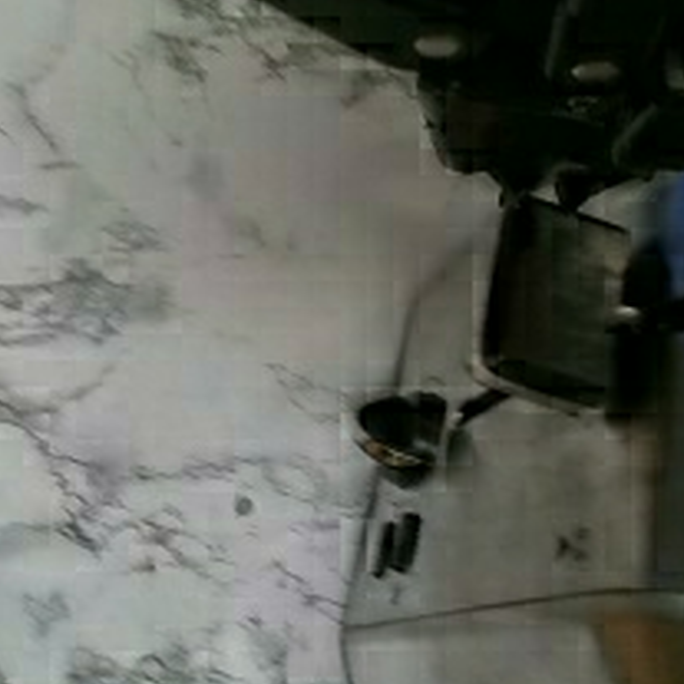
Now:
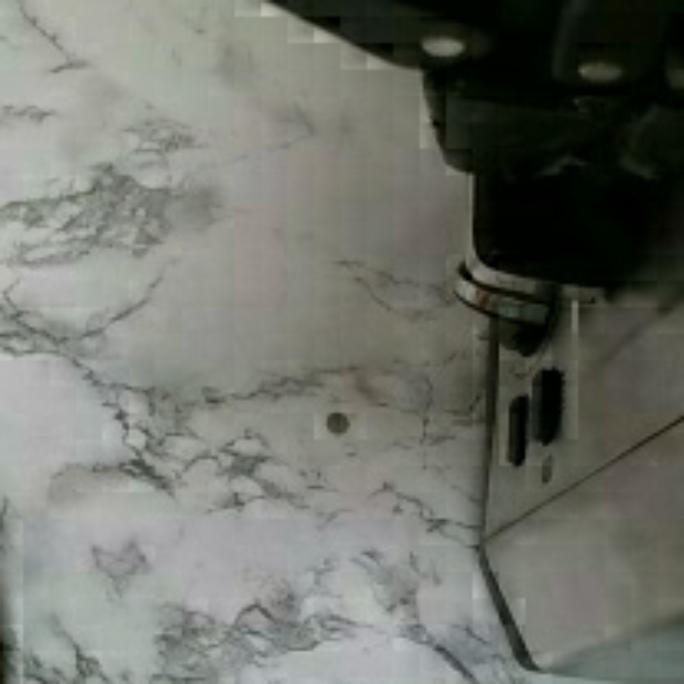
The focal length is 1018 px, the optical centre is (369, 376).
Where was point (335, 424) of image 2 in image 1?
[242, 507]
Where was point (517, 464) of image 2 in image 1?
[377, 577]
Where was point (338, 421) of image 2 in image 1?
[245, 504]
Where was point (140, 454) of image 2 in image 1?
[75, 518]
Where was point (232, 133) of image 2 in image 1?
[191, 241]
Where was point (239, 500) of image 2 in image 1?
[152, 565]
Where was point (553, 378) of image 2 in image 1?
[413, 523]
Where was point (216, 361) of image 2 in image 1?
[150, 444]
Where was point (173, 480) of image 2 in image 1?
[100, 544]
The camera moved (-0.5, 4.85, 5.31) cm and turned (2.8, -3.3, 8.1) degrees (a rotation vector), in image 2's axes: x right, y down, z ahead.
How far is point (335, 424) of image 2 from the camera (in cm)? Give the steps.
Same point in image 1: (242, 507)
Lens distortion: small
With the camera's turn undone = (242, 507) rotated by (-2.8, 3.3, -8.1) degrees = (323, 570)
Parallax in y = 570 − 424 = 146 px
Pixels from centre = 570 − 376 = 194 px
Depth = (focal length × move down − pixels from centre × move ahead) / parallax = (1018 × 4.85 − 194 × 5.31) / 146 = (4937.3 − 1030.14) / 146 = 3907.16 / 146 = 26.8 cm
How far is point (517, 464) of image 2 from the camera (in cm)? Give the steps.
Same point in image 1: (377, 577)
Lens distortion: small
With the camera's turn undone = (377, 577) rotated by (-2.8, 3.3, -8.1) degrees = (468, 622)
Parallax in y = 622 − 464 = 158 px
Pixels from centre = 622 − 376 = 246 px
Depth = (focal length × move down − pixels from centre × move ahead) / parallax = (1018 × 4.85 − 246 × 5.31) / 158 = (4937.3 − 1306.26) / 158 = 3631.04 / 158 = 23.0 cm
